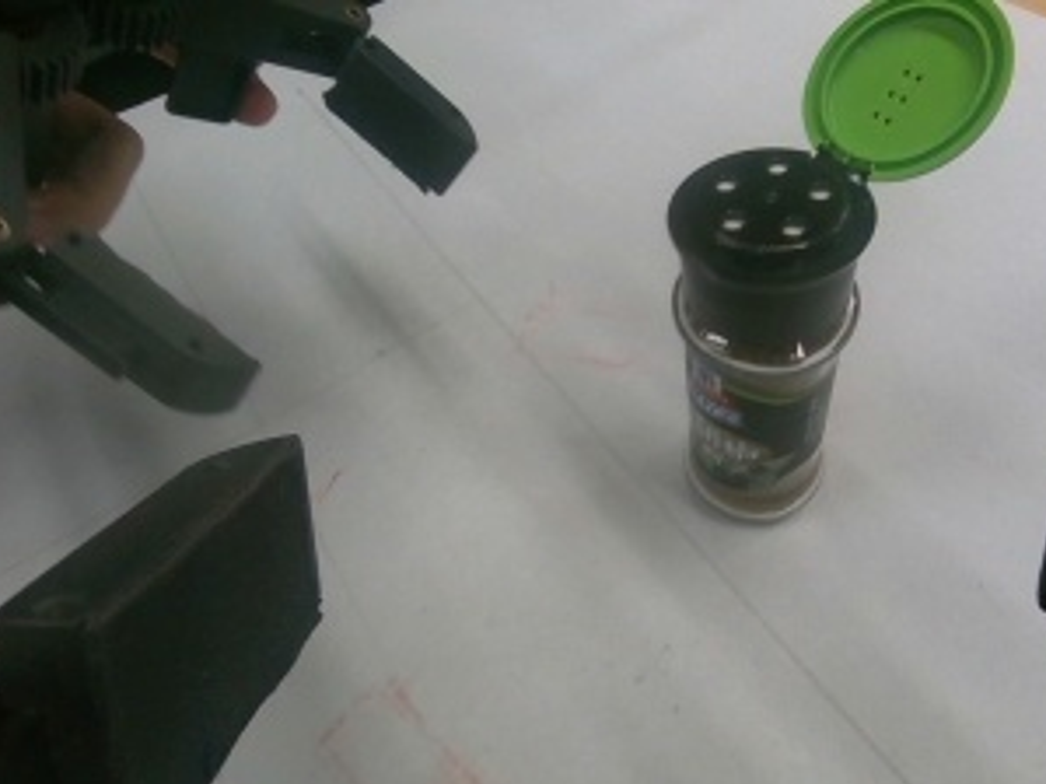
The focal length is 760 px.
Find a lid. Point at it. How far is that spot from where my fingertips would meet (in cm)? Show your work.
Where the fingertips would meet: pixel (667, 463), depth ≈ 11.2 cm
Lid: pixel (911, 78), depth ≈ 15.5 cm
Ahead = object depth - fingertip depth = 15.5 - 11.2 = 4.3 cm
Right of the fingertips ≈ 5.4 cm
Down from the fingertips ≈ -7.6 cm
Total distance = sqrt(ahead^2 + right^2 + down^2) = sqrt(4.3^2 + 5.4^2 + (-7.6)^2) = 10.3 cm
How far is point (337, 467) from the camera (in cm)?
25.6
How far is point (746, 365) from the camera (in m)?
0.167
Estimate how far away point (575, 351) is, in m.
0.273
